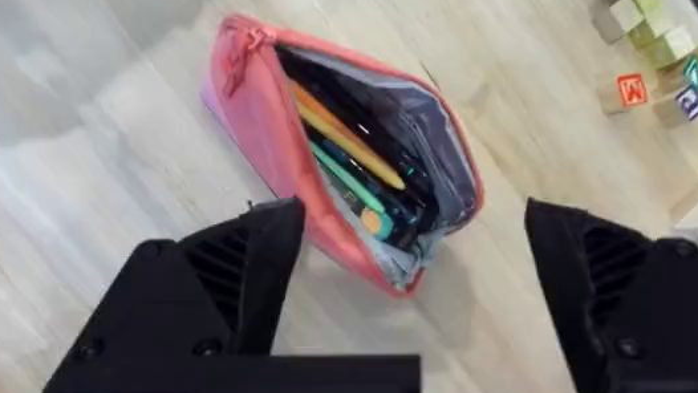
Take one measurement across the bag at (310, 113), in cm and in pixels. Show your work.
Real span ≈ 22.1 cm
Endpoints: (217, 36), (454, 232)
Apparent span = √((454 − 217)² + (232 − 36)²) = 308 px
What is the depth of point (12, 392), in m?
0.317
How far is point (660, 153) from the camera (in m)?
0.497
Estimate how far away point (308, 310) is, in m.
0.376
